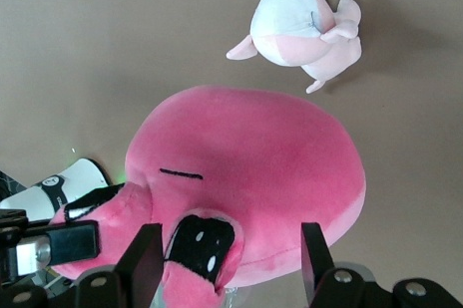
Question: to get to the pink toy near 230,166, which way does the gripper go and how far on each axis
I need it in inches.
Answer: Left: 0.1 inches, then up: 0.5 inches, then forward: 2.5 inches.

